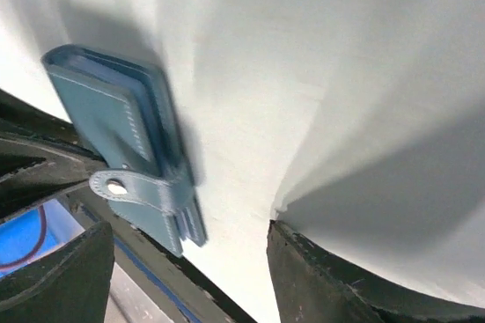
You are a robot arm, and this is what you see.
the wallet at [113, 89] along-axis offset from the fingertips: 1.6 inches.
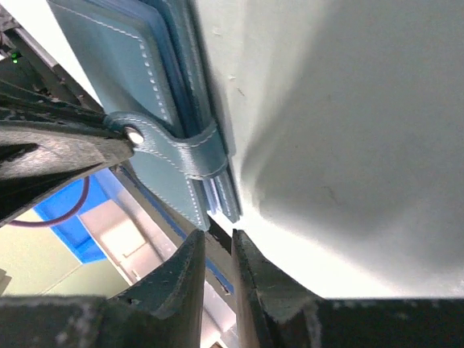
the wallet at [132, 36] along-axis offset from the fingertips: 0.6 inches.
